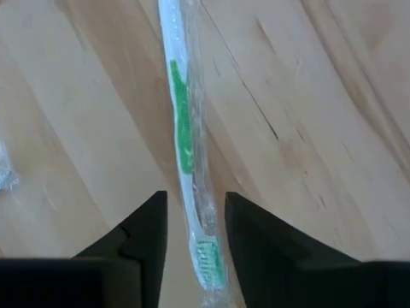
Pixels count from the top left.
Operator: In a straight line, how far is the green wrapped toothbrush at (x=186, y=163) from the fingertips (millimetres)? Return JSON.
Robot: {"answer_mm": 54}
